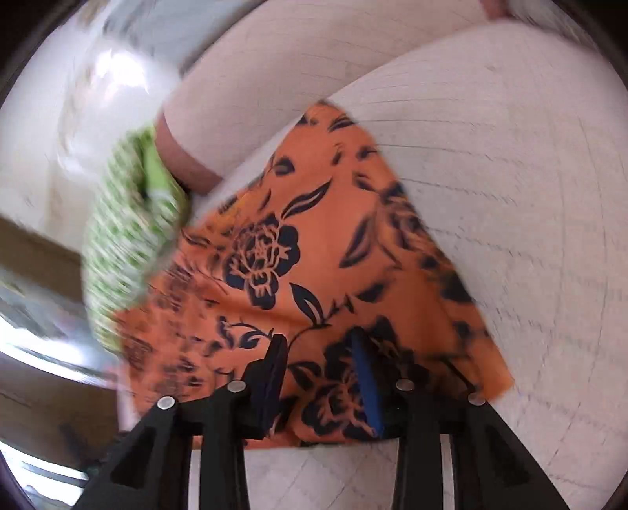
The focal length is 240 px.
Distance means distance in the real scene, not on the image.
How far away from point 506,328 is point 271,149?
354 mm

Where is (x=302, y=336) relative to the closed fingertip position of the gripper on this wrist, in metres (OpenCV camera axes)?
(-0.010, 0.001, 0.018)

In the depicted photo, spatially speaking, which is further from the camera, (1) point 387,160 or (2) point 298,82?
(2) point 298,82

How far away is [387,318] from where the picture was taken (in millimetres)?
121

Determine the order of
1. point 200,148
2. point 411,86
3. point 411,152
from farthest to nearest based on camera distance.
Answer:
point 200,148
point 411,86
point 411,152

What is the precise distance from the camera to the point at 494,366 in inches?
3.31

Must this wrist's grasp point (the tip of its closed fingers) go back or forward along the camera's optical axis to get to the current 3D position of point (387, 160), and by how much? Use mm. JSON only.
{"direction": "forward", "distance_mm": 45}

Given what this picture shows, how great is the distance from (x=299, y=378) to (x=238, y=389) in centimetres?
6.6

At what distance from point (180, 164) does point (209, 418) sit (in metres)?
0.478

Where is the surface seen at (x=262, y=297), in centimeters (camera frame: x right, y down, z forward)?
(-4.1, 1.6, 17.7)

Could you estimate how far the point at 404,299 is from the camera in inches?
4.65

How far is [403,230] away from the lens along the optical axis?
0.129m

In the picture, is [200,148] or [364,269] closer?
[364,269]

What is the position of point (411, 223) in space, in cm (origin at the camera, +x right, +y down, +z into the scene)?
(5.4, -3.1, 13.0)

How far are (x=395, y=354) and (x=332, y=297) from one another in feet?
0.165

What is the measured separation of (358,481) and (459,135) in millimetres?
254

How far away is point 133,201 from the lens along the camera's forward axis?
337mm

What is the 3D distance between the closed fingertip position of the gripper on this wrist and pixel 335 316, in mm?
19

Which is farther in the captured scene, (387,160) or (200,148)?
(200,148)

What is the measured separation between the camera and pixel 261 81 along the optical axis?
276 millimetres

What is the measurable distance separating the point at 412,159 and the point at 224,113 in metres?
0.329

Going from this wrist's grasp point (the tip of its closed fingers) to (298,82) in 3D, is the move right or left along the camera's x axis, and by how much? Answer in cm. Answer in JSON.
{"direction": "left", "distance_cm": 3.1}

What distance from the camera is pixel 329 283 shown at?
0.146m

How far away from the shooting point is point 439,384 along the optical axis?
95 millimetres

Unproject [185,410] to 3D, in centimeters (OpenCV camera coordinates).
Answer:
(-4.8, 4.9, 6.8)

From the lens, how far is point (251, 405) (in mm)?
73

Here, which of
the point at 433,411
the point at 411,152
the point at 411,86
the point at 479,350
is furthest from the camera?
the point at 411,86
